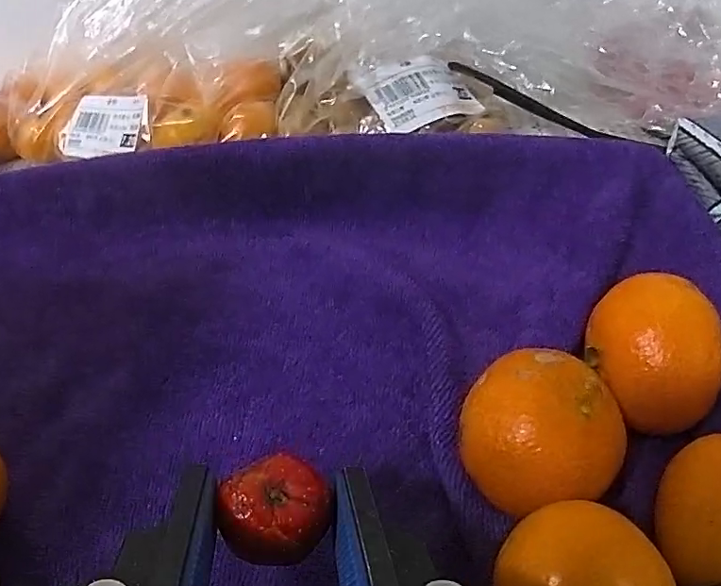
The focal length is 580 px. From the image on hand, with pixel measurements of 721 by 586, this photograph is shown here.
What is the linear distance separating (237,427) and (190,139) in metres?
0.16

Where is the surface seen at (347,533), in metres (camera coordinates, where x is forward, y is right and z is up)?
(0.098, -0.001, -0.043)

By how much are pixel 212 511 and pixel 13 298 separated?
156 millimetres

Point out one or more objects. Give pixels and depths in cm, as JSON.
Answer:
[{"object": "small red fruit", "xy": [274, 509], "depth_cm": 10.3}, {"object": "purple towel", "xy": [264, 280], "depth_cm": 20.2}]

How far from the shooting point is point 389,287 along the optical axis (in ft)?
0.63

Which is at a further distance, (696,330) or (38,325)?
(38,325)

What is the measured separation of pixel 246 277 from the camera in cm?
20.4

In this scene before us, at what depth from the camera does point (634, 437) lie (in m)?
0.14

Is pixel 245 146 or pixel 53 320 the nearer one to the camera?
pixel 53 320

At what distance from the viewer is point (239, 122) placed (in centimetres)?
26.4

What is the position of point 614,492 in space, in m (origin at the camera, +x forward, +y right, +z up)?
(0.130, 0.065, -0.048)

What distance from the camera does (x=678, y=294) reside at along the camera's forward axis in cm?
13.6

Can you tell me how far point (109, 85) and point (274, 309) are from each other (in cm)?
18.8

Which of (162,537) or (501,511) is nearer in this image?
(162,537)

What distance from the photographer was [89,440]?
15.3 cm

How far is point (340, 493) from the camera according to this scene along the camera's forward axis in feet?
0.36

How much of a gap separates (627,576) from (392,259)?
0.442ft

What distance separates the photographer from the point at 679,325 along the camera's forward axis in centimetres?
13.0
